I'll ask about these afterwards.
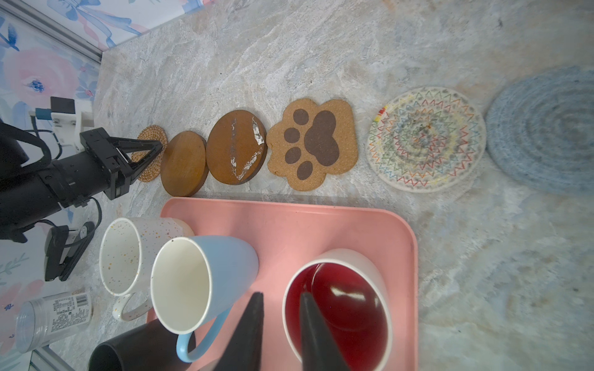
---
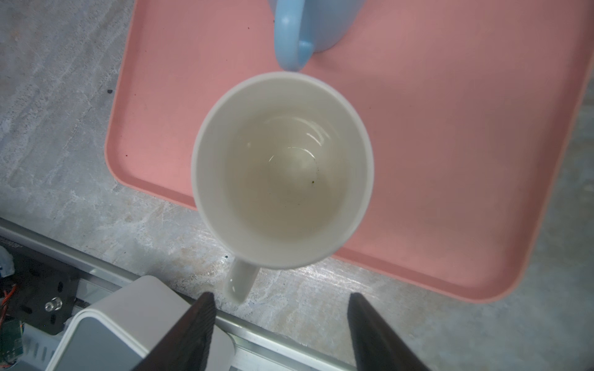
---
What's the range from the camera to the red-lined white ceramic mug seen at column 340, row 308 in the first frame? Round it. Approx. 23 centimeters
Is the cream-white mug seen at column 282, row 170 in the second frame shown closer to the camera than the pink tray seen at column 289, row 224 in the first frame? Yes
